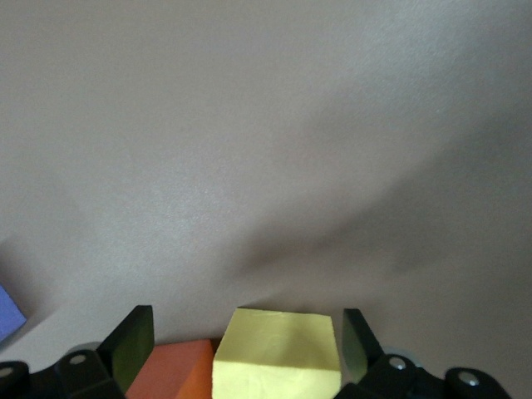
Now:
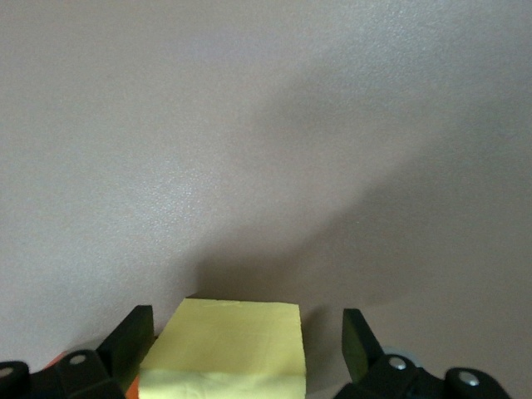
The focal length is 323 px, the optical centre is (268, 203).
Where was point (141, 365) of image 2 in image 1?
[215, 359]
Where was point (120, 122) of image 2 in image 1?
[189, 165]
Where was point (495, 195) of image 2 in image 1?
[498, 231]
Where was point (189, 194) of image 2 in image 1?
[242, 223]
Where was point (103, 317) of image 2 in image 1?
[169, 321]
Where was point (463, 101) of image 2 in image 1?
[470, 153]
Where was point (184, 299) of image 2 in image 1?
[236, 308]
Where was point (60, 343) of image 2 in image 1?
hidden
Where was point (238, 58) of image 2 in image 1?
[285, 117]
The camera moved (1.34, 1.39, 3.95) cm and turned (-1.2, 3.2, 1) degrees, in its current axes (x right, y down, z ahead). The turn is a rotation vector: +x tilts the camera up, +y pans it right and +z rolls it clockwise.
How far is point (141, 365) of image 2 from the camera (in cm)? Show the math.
In image 1: (215, 359)
Lens distortion: small
With the camera's turn undone = (215, 359) rotated by (1.2, -3.2, -1) degrees = (200, 353)
Parallax in x = 200 − 141 = 59 px
Pixels from centre = 200 − 268 = -68 px
Depth = (focal length × move right − pixels from centre × move ahead) ÷ parallax = (323 × 1.34 − (-68) × 3.95) ÷ 59 = (432.82 − (-268.6)) ÷ 59 = 701.42 ÷ 59 = 11.9 cm
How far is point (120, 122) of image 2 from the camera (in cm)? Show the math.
In image 1: (189, 165)
Lens distortion: small
With the camera's turn undone = (189, 165) rotated by (1.2, -3.2, -1) degrees = (169, 159)
Parallax in x = 169 − 120 = 49 px
Pixels from centre = 169 − 268 = -99 px
Depth = (focal length × move right − pixels from centre × move ahead) ÷ parallax = (323 × 1.34 − (-99) × 3.95) ÷ 49 = (432.82 − (-391.05)) ÷ 49 = 823.87 ÷ 49 = 16.8 cm
